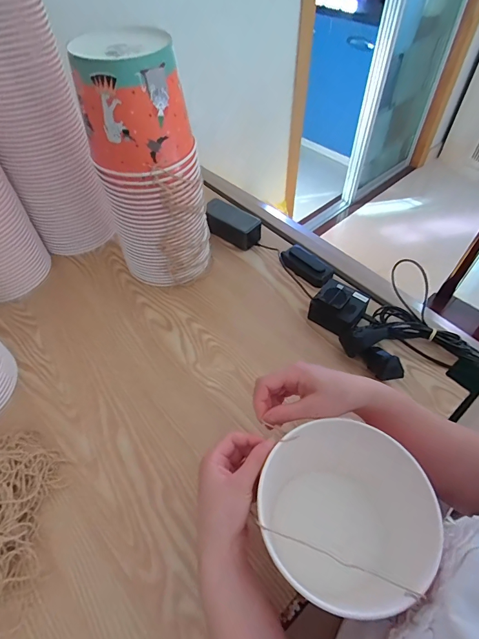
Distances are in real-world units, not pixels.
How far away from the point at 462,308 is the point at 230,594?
1.098 m

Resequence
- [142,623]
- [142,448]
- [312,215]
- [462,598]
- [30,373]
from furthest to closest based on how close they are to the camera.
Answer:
[312,215]
[30,373]
[142,448]
[142,623]
[462,598]

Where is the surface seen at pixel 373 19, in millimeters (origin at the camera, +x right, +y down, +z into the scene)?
(649, -1455, 1775)

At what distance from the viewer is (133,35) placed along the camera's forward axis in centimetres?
48.4

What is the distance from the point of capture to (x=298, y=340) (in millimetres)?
618

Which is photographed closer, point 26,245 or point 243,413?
point 243,413

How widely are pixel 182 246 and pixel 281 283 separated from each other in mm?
200

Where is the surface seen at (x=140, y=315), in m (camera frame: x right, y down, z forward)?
(-0.176, -0.007, 0.651)

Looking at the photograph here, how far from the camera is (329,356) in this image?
1.954 ft

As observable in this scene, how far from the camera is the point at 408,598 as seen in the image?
0.970ft

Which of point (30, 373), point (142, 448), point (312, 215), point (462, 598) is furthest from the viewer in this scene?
point (312, 215)

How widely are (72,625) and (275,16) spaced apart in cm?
156.5

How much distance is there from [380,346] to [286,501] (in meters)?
0.286

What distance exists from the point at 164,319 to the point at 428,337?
1.447 ft

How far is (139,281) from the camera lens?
0.697 m

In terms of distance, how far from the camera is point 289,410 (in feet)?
1.287

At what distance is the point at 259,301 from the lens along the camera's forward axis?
0.670m

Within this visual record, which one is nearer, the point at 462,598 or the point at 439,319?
the point at 462,598

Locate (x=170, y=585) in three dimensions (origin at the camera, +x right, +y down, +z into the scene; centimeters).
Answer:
(-7.7, 29.8, 41.0)

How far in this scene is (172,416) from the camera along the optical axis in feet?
1.739

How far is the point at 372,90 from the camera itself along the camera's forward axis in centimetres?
191.4

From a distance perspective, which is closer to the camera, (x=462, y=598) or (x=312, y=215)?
(x=462, y=598)

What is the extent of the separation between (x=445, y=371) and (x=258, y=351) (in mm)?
294
